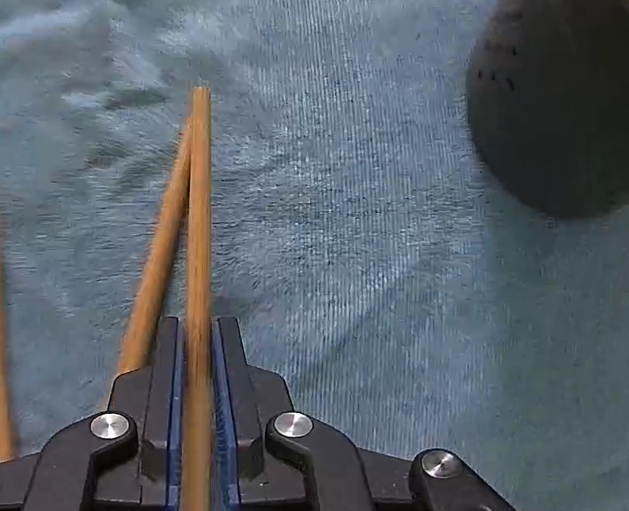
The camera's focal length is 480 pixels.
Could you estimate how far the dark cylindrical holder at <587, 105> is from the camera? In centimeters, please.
8.7 cm

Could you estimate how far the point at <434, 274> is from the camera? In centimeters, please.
13.6 cm

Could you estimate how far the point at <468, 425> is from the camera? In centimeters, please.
13.1 cm

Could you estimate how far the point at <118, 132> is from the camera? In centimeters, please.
13.8 cm

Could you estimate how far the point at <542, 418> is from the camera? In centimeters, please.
13.1 cm

